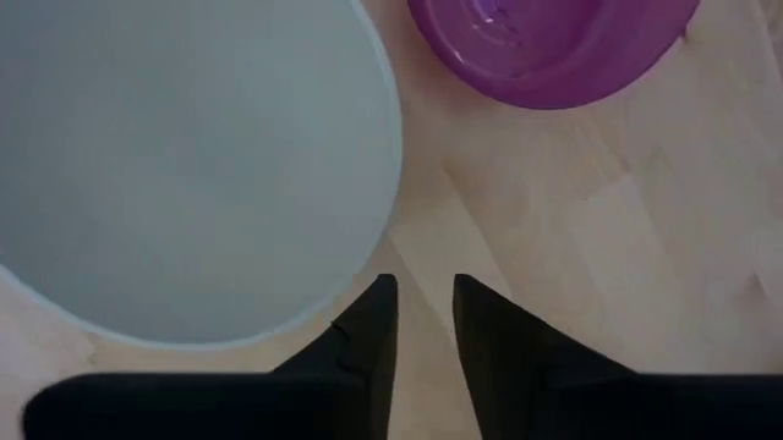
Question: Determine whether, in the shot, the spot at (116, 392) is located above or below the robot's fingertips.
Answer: Below

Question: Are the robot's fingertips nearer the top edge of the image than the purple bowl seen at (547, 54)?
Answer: No

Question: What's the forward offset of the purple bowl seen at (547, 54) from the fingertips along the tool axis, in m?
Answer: 0.12 m

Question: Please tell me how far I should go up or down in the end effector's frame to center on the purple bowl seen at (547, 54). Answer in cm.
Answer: Up by 7 cm

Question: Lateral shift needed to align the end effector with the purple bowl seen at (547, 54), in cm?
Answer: Right by 6 cm

